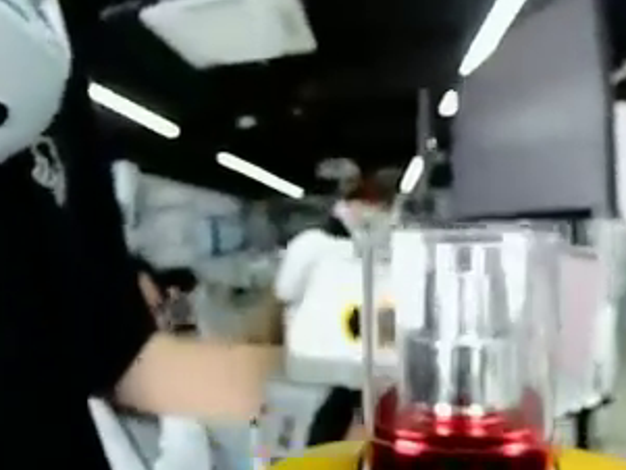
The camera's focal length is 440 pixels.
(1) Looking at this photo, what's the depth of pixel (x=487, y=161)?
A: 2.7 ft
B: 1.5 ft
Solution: A
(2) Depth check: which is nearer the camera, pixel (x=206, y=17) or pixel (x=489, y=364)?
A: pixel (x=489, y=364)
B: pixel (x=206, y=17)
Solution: A
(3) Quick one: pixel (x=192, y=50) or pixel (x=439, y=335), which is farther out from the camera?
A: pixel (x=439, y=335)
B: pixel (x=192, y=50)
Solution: B
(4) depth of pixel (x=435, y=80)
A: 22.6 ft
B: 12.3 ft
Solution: B
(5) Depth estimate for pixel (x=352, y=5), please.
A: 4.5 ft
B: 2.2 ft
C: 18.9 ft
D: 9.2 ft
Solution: D
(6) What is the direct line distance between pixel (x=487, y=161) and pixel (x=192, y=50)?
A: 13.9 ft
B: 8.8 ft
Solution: B
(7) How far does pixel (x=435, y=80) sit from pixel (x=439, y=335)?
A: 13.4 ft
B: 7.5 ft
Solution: A
